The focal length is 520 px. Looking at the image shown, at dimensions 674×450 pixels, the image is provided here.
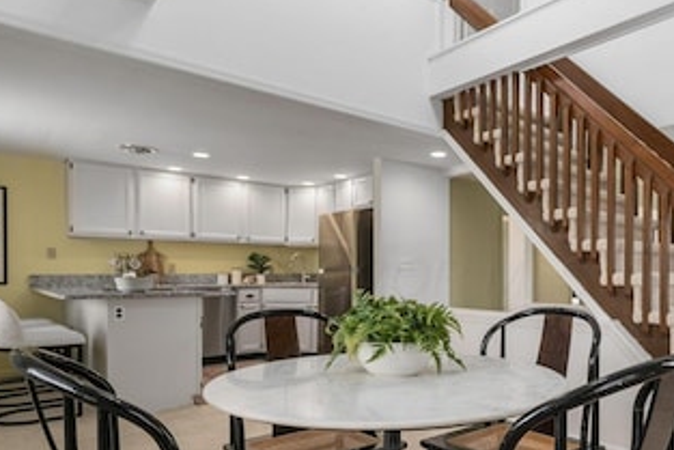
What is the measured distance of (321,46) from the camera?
11.3 feet

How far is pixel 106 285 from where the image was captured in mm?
6166

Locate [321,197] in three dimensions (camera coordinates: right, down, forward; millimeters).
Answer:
(-81, -311, 6701)

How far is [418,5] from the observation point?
383 cm

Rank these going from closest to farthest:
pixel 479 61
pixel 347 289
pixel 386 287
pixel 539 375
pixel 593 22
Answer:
pixel 539 375 < pixel 593 22 < pixel 479 61 < pixel 386 287 < pixel 347 289

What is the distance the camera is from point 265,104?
349 centimetres

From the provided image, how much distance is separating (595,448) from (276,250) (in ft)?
19.6

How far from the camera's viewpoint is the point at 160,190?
20.3ft

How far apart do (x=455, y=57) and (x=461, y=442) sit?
270 cm

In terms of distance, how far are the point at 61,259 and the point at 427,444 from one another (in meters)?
5.25

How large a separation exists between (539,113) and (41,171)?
4.94 meters

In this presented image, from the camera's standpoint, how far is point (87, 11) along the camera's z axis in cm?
282

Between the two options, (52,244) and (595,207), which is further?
(52,244)

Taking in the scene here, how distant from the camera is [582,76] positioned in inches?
139

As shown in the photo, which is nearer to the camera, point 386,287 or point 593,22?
point 593,22

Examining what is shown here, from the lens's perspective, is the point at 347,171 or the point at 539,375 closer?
the point at 539,375

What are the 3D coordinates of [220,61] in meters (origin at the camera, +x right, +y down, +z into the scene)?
(-0.56, -0.86, 3.11)

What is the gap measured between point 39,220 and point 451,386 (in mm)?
5553

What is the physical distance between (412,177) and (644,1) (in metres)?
2.90

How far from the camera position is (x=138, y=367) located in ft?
13.4

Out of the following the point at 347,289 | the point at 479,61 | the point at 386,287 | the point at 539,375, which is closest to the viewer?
the point at 539,375

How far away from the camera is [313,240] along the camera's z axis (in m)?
6.94

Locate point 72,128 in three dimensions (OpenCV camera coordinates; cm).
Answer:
(-189, -69, 460)
